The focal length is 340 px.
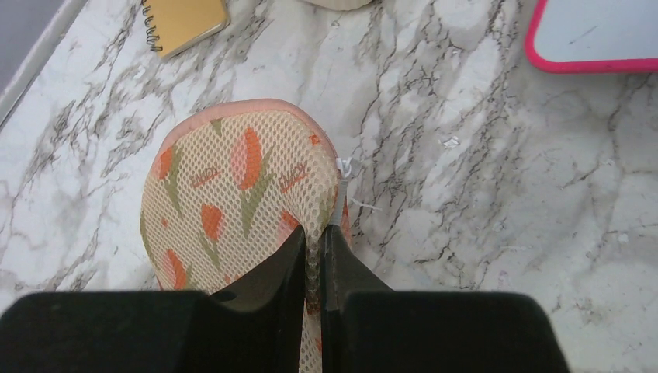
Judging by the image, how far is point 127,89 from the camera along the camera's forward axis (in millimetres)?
346

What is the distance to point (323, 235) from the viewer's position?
130 mm

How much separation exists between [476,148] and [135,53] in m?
0.349

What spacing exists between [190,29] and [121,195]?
0.175 meters

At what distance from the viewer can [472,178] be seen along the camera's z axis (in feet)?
0.800

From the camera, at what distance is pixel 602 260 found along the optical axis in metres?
0.215

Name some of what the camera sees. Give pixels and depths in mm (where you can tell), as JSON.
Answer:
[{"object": "laundry bag", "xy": [233, 183], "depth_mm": 169}, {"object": "small pale zipper tag", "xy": [344, 165]}]

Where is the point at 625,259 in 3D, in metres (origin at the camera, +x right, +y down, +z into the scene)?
(0.188, 0.044, 0.212)

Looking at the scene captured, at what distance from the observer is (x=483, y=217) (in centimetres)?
23.8

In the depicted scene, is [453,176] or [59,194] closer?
[453,176]

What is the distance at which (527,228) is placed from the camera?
0.753 feet

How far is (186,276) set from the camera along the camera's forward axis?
206 millimetres

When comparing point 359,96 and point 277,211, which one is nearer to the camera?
point 277,211

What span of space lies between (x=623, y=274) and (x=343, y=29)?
272mm

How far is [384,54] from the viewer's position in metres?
0.275

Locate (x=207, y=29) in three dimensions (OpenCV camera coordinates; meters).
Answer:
(-0.119, -0.154, 0.319)

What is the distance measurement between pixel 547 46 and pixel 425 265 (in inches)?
6.46

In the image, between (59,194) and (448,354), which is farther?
(59,194)
